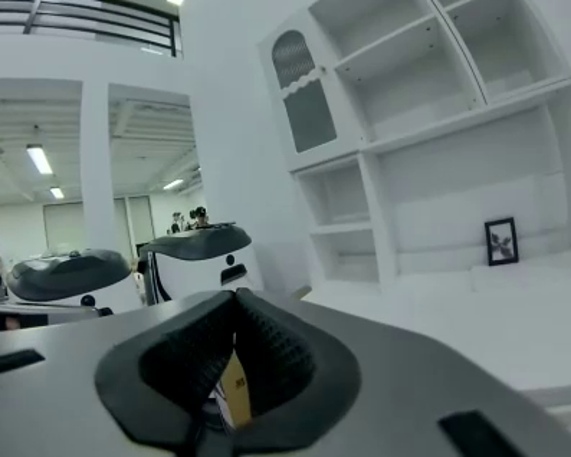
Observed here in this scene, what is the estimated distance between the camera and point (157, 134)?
2.720 metres

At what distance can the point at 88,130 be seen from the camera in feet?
3.733

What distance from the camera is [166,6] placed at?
1725mm

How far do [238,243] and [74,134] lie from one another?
3279mm

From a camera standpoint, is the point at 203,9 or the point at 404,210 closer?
the point at 404,210

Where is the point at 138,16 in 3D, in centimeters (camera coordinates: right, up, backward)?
(-166.0, 255.3, -142.8)

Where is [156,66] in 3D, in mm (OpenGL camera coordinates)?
(-1227, 1589, -1496)

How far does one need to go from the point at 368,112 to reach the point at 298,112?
0.342 metres

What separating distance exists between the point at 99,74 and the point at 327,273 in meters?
2.313

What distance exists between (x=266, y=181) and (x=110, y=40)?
95.29 inches

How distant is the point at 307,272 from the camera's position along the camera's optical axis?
4.388ft

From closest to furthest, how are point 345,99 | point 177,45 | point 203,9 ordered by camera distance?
point 345,99 < point 203,9 < point 177,45

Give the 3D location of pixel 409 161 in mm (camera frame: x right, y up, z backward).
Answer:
(536, 260, -876)

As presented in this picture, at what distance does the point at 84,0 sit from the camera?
0.901 meters

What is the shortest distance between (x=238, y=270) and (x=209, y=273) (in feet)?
0.567

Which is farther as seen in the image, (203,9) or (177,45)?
(177,45)

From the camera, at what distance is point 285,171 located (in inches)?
50.43

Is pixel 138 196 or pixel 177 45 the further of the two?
pixel 138 196

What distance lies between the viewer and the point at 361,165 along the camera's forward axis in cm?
75.8

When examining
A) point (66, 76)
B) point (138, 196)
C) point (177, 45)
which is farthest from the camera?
point (138, 196)

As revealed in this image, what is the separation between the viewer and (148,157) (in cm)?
356.9

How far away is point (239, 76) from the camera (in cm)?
134.3

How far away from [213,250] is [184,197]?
4.902 m
